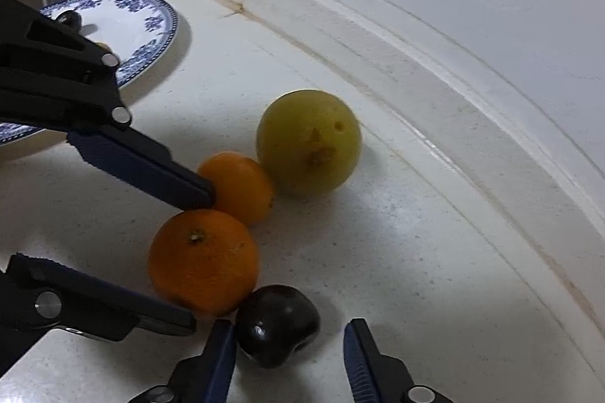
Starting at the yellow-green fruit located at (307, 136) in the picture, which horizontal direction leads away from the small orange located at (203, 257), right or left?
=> right
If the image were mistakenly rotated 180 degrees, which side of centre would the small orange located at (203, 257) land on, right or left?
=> right
